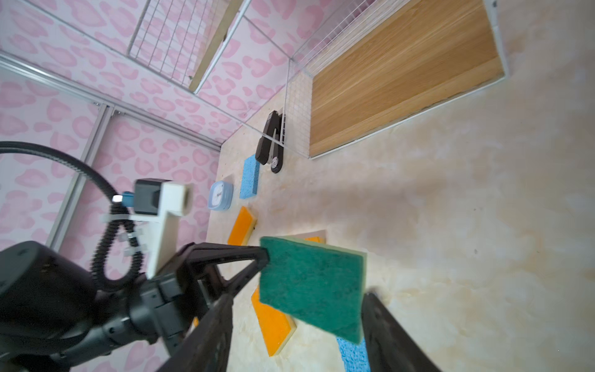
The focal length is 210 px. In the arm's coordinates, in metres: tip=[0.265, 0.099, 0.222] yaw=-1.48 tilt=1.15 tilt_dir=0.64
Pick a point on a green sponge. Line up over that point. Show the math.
Green sponge: pixel (312, 276)
Spot straight below the gripper: (444, 293)
Error right in the picture ≈ -0.069 m
Error up in the picture ≈ 0.015 m
Picture right, in the arm's axes = (cos(yaw), sin(yaw)) = (cos(-1.48), sin(-1.48)) = (0.091, -0.996)
Picture up, in the arm's axes = (-sin(yaw), cos(yaw)) = (0.996, 0.091)
Move = error right * picture right + error up * picture up = -0.069 * (0.091, -0.996) + 0.015 * (0.996, 0.091) = (0.009, 0.070) m
Goal = tip + move = (0.265, 0.099) + (0.009, 0.070) = (0.274, 0.169) m
Length of the move = sqrt(0.009^2 + 0.070^2) = 0.071 m
Lined up already (within 0.02 m)? 0.071 >= 0.02, so no
